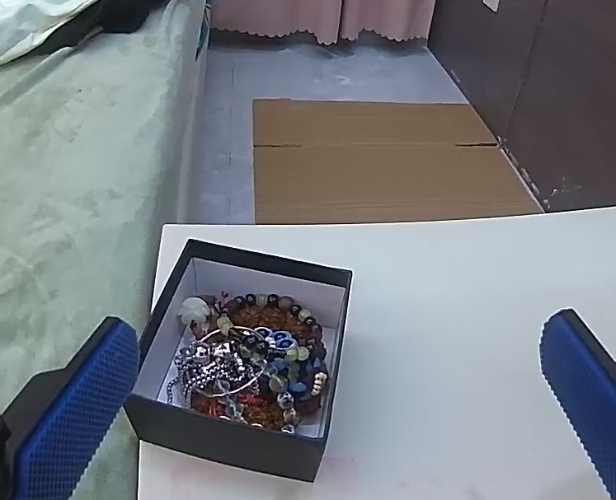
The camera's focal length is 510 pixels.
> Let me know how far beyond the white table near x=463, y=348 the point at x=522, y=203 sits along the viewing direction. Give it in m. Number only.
0.846
